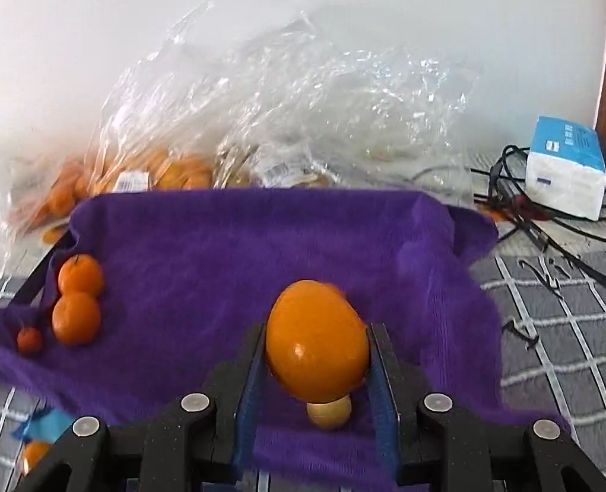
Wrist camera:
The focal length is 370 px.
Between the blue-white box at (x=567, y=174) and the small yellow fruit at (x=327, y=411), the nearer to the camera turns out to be the small yellow fruit.
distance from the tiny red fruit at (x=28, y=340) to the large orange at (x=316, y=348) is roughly 25.2cm
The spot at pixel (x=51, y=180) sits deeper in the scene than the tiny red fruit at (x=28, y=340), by 14.8cm.
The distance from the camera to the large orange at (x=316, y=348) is 10.0cm.
